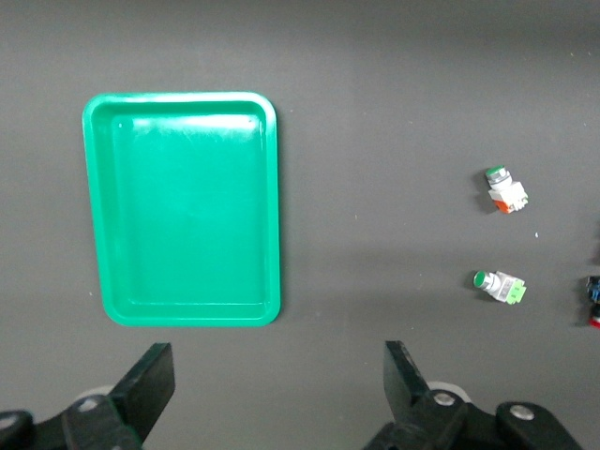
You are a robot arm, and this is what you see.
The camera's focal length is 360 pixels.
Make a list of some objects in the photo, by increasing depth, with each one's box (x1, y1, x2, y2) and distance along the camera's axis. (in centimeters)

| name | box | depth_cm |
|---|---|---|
| small white toy figure | [486, 165, 528, 214] | 48.7 |
| green plastic tray | [82, 92, 280, 326] | 52.9 |

